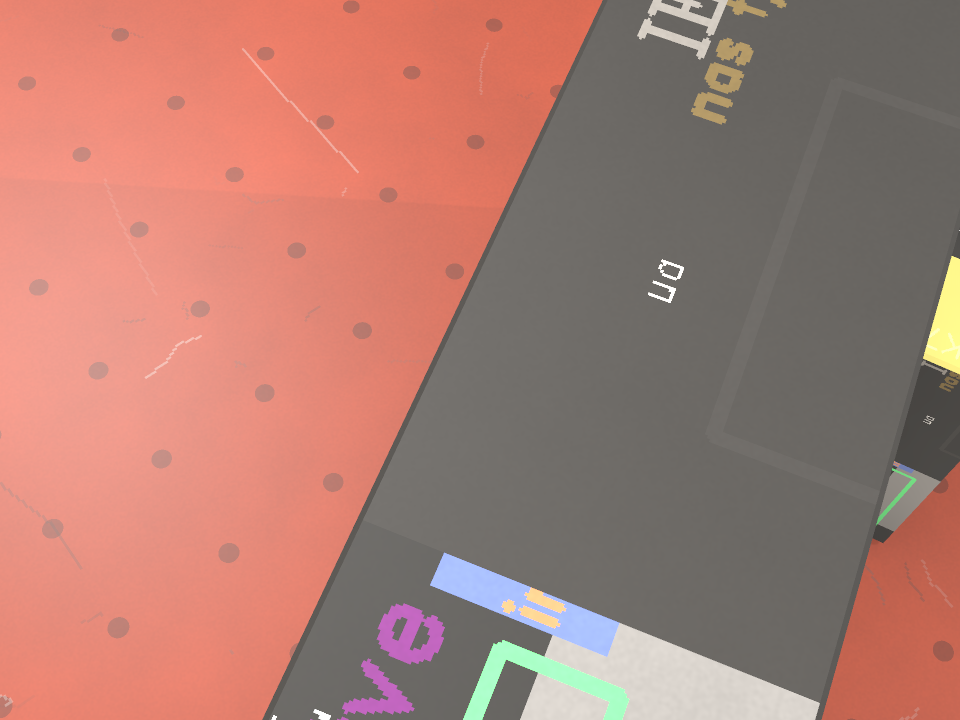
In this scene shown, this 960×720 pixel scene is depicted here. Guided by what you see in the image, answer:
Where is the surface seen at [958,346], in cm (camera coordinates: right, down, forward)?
(9.0, -0.3, 25.3)

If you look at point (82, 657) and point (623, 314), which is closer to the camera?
point (623, 314)

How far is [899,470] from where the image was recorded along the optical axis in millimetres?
290

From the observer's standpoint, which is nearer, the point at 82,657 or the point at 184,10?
the point at 82,657

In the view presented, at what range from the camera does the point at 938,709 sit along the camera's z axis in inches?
12.01

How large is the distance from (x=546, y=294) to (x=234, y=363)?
0.605ft

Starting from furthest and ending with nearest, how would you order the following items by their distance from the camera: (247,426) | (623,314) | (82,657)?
(247,426), (82,657), (623,314)

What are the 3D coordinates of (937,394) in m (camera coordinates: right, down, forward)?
(0.089, 0.007, 0.260)

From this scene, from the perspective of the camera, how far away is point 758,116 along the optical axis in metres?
0.181

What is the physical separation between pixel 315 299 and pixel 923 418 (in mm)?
154

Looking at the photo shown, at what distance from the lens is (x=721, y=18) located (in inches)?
7.40

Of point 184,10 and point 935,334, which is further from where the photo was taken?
point 184,10

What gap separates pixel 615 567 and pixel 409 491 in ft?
0.082

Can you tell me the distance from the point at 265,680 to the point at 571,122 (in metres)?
0.172

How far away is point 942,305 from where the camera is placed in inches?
10.13

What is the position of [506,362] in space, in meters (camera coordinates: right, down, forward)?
(0.003, 0.000, 0.162)

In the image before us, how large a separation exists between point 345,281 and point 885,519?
0.146 m

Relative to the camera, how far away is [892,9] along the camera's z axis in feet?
0.624

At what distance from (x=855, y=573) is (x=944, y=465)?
140 mm

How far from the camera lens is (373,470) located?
32.6 centimetres

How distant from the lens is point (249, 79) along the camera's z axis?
0.377 meters

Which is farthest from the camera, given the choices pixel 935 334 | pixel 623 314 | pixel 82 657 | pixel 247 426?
pixel 247 426

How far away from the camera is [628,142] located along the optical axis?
0.583ft
